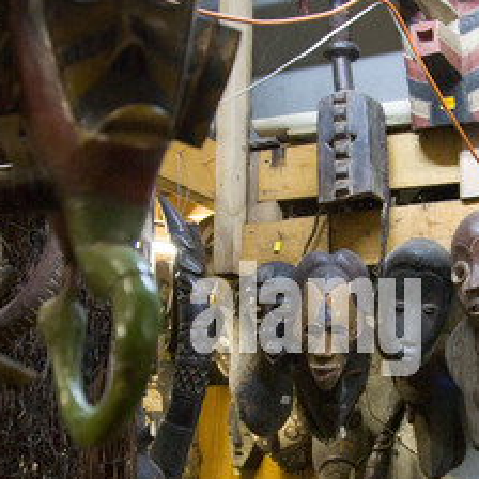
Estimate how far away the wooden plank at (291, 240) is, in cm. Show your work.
Edge pixels: (242, 247), (329, 238)
Physical size ≈ 23.7 cm
Size in pixels = √((329 - 242)² + (247 - 238)²) = 87 px
Focal length ≈ 990 px
Distance from the camera = focal length · physical size / size in pixels = 990 · 23.7 / 87 = 269.7 cm
